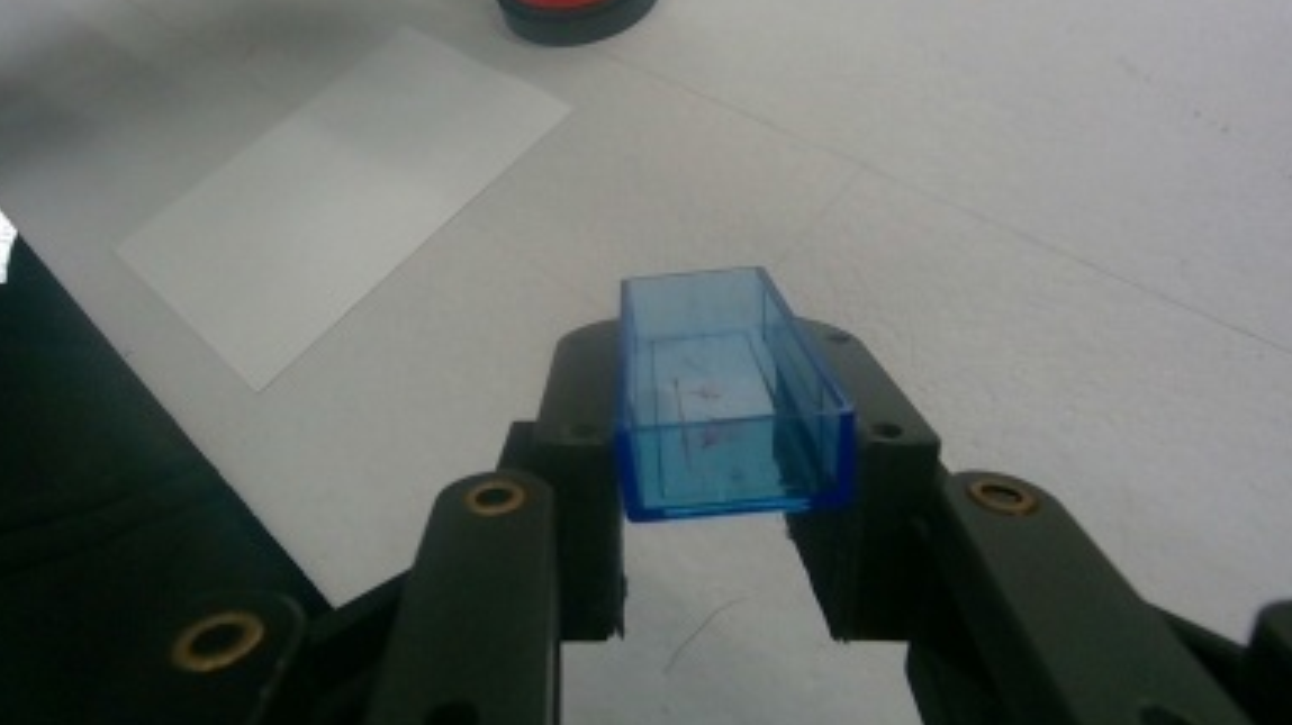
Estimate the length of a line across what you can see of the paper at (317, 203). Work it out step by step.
True size ≈ 14.5 cm
Endpoints: (190, 318), (476, 61)
Apparent size = √((476 − 190)² + (318 − 61)²) = 385 px
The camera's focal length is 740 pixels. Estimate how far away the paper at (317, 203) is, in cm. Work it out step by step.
Depth = focal length × true size / apparent size = 740 × 14.5 / 385 = 27.9 cm
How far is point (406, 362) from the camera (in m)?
0.223
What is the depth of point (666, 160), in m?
0.251
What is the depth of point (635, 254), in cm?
23.1
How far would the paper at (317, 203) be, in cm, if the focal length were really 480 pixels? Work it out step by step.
Depth = focal length × true size / apparent size = 480 × 14.5 / 385 = 18.1 cm
